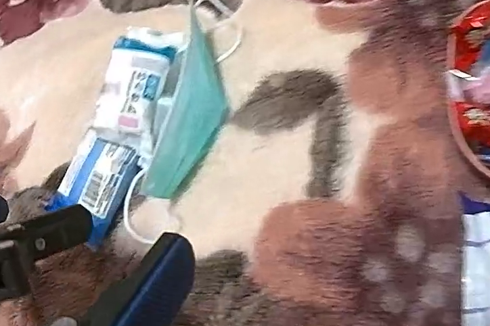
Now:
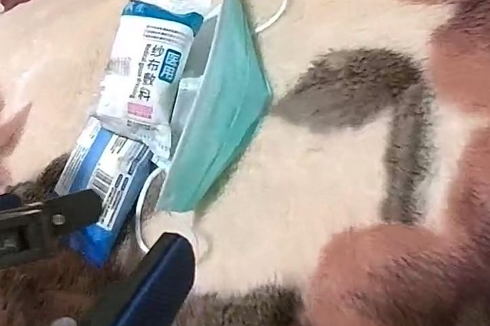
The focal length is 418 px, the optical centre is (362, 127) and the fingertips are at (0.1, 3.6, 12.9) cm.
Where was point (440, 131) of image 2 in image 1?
[352, 129]
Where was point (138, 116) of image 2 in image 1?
[127, 126]
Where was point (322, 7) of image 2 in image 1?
[269, 38]
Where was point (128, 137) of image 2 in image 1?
[119, 144]
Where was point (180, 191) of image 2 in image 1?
[158, 182]
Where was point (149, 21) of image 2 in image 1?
[134, 53]
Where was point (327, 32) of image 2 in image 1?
[271, 58]
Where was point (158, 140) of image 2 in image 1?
[142, 145]
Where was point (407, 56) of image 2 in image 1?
[329, 74]
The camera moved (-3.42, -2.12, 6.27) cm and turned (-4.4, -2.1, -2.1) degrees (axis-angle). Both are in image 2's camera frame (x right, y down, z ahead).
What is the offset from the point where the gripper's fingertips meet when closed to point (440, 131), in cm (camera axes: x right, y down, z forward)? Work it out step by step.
Match in image 1: (352, 129)
Lens distortion: small
Without the rotation = (352, 129) rotated by (4.4, 2.1, 2.1) degrees = (368, 97)
Disparity in x = 368 − 440 = -72 px
Pixels from centre = 368 − 362 = 6 px
Depth = (focal length × move right − pixels from centre × move ahead) ÷ disparity = (418 × (-3.42) − 6 × 6.27) ÷ (-72) = (-1429.56 − 37.62) ÷ (-72) = -1467.18 ÷ (-72) = 20.4 cm
Right of the camera = (x − centre x) × depth ÷ focal length = (440 − 362) × 20.4 ÷ 418 = 3.8 cm
Down from the camera = (y − centre y) × depth ÷ focal length = (131 − 127) × 20.4 ÷ 418 = 0.2 cm
From the fingertips = (right, down, depth) − fingertips = (3.8, 0.2, 20.4) − (0.1, 3.6, 12.9) = (3.7, -3.4, 7.5) cm
Between the fingers? no
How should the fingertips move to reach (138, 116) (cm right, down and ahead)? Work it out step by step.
Match in image 1: (127, 126)
Lens distortion: noticeable, but triangulation still works here
Without the rotation = (127, 126) rotated by (4.4, 2.1, 2.1) degrees = (147, 86)
Disparity in y = 86 − 116 = -30 px
Pixels from centre = 86 − 127 = -41 px
Depth = (focal length × move down − pixels from centre × move ahead) ÷ disparity = (418 × (-2.12) − (-41) × 6.27) ÷ (-30) = (-886.16 − (-257.07)) ÷ (-30) = -629.09 ÷ (-30) = 21.0 cm
Right of the camera ≈ -12.5 cm
Down from the camera ≈ -0.6 cm
From the fingertips = (right, down, depth) − fingertips = (-12.5, -0.6, 21.0) − (0.1, 3.6, 12.9) = (-12.6, -4.2, 8.1) cm
Between the fingers? no
